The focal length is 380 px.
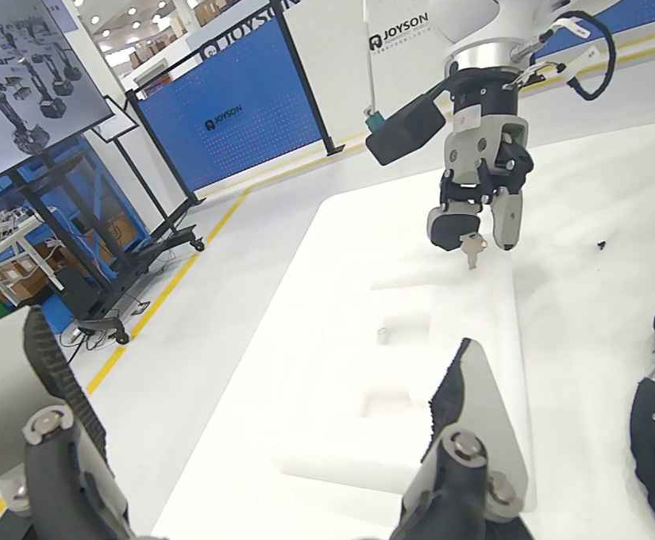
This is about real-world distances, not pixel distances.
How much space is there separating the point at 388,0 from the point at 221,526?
10.397ft

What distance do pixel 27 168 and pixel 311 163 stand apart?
84.56 inches

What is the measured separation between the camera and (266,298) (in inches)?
71.62

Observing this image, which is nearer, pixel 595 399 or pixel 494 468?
pixel 494 468

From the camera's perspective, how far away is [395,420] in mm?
308

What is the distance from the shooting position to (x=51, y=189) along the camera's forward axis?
2.10 meters

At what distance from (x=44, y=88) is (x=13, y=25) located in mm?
375

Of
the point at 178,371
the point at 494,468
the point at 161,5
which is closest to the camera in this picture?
the point at 494,468

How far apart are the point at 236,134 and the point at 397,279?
3307 millimetres

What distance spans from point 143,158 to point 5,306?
76.48 inches

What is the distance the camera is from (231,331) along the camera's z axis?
1689mm

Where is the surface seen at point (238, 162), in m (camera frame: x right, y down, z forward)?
(-0.825, -0.997, 3.595)

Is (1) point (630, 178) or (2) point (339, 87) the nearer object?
(1) point (630, 178)

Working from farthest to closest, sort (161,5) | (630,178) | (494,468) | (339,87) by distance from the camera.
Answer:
(161,5), (339,87), (630,178), (494,468)

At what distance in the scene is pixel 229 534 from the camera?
11.50 inches

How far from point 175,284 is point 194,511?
2.27 metres

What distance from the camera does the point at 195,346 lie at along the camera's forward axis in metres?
1.70

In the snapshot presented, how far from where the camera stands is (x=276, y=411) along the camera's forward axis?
34.4 cm

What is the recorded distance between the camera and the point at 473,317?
0.38 metres

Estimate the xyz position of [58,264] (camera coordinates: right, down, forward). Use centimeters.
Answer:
(-181.4, -6.2, 233.0)

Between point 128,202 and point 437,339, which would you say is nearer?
point 437,339

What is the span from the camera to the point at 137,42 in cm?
445.0

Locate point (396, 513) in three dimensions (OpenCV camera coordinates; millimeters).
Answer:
(55, 184, 277)
